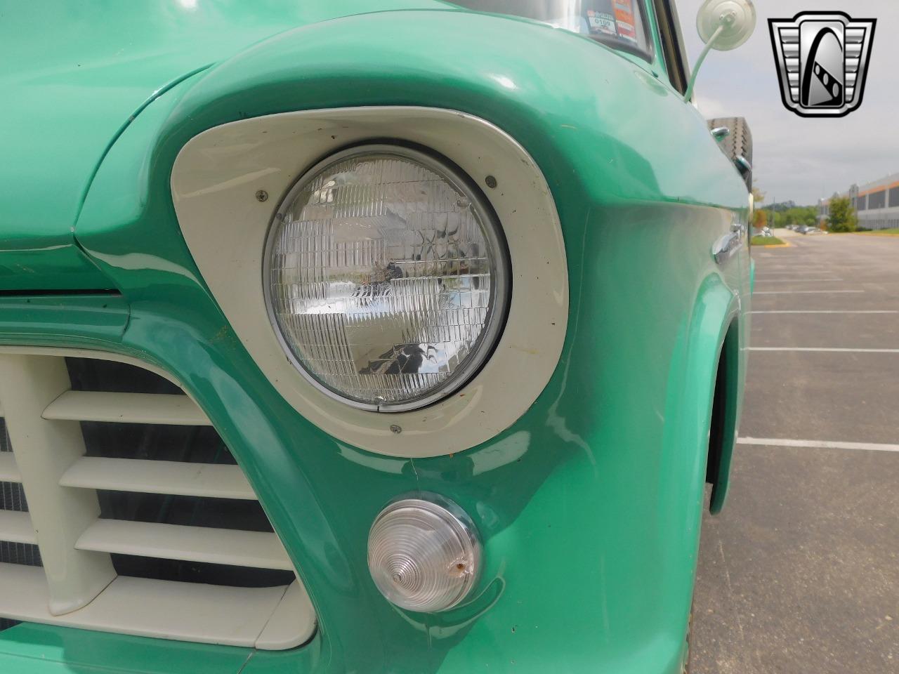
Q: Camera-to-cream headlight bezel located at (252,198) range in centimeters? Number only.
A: 67.9
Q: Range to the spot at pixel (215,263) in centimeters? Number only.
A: 70.8
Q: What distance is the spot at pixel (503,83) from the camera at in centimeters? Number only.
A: 60.8
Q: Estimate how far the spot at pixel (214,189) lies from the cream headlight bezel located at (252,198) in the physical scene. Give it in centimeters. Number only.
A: 2.7
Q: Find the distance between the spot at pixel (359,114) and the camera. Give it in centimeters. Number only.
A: 61.9
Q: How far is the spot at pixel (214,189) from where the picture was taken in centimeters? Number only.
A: 68.1
